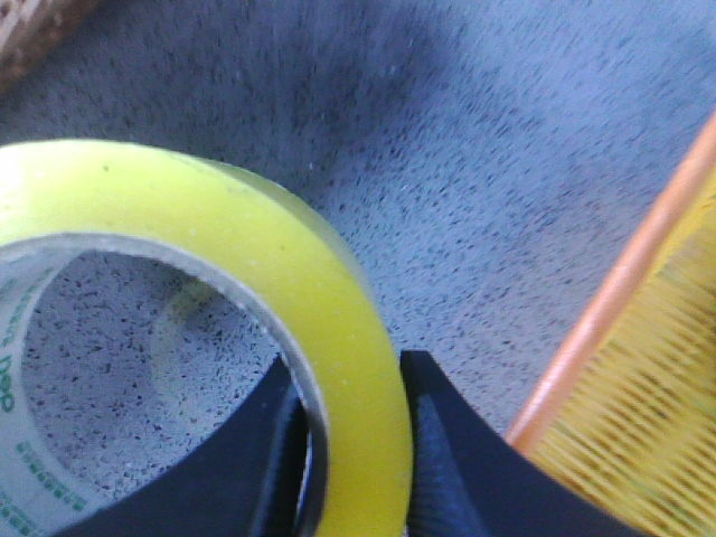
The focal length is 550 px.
Say the depth of the spot at pixel 505,322. Measure in inches. Leave out the unit.
10.2
Quick one: the spot at pixel 581,483 nearer the lens than the spot at pixel 365,363? True or false?
false
Is it the spot at pixel 375,327 or the spot at pixel 697,274 that's closer to the camera?
spot at pixel 375,327
